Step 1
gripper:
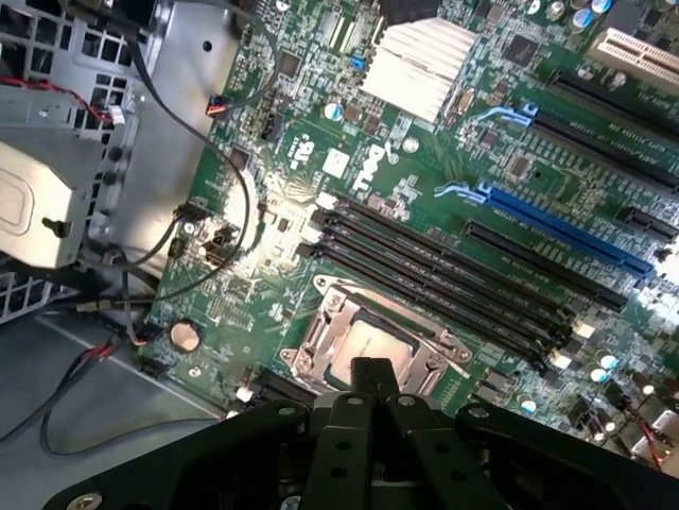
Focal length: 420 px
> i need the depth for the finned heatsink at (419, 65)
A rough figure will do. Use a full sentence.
The camera sees the finned heatsink at (419, 65) at a depth of 20cm.
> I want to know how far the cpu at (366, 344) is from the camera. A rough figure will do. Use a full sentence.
Seen from the camera, the cpu at (366, 344) lies at a depth of 25cm.
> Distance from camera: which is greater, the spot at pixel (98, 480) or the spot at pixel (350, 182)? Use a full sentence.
Of the spot at pixel (98, 480) and the spot at pixel (350, 182), the one sitting further away is the spot at pixel (350, 182).
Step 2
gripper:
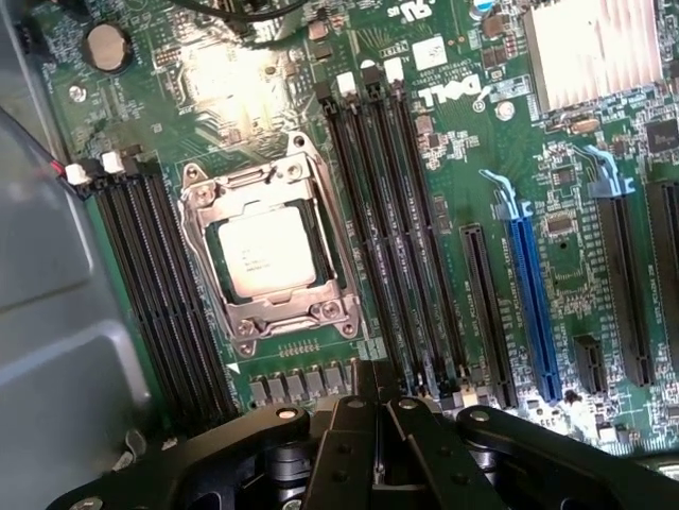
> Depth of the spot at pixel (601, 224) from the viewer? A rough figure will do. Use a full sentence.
The photo places the spot at pixel (601, 224) at a depth of 19cm.
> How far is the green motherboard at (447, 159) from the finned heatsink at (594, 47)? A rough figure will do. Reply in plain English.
Straight-line distance, the green motherboard at (447, 159) to the finned heatsink at (594, 47): 7cm.
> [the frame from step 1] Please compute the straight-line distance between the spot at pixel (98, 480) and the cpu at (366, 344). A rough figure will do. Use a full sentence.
The straight-line distance between the spot at pixel (98, 480) and the cpu at (366, 344) is 18cm.
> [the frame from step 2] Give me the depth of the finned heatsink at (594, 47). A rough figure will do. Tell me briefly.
The depth of the finned heatsink at (594, 47) is 17cm.
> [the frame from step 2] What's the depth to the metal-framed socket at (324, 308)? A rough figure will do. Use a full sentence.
As far as I can tell, the metal-framed socket at (324, 308) is 20cm from the camera.
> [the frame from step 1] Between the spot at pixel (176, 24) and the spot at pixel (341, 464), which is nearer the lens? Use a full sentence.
Comparing the spot at pixel (341, 464) and the spot at pixel (176, 24), the smaller distance from the camera belongs to the spot at pixel (341, 464).
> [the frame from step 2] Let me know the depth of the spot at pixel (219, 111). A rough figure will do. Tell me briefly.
The spot at pixel (219, 111) is at a depth of 20cm.
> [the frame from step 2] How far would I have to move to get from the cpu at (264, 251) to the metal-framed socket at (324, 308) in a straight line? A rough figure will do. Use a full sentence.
The actual distance between the cpu at (264, 251) and the metal-framed socket at (324, 308) is close to 4cm.
